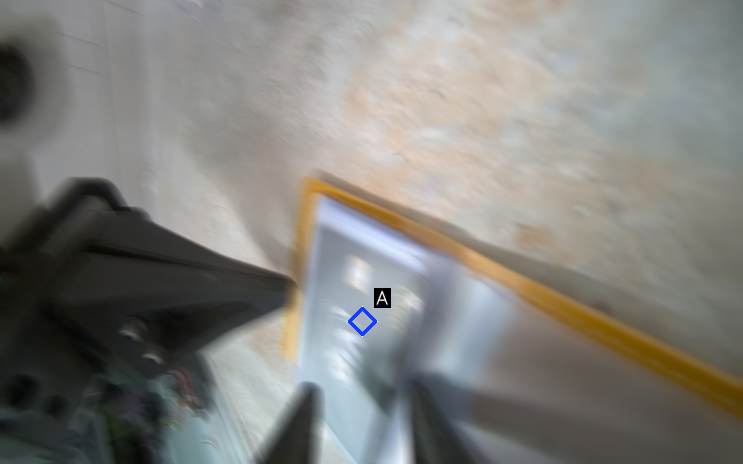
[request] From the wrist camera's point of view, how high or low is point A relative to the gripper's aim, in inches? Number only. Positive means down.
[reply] -0.8
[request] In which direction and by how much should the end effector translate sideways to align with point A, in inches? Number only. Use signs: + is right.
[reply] +0.1
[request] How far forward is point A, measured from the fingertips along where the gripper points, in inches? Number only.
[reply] 0.6
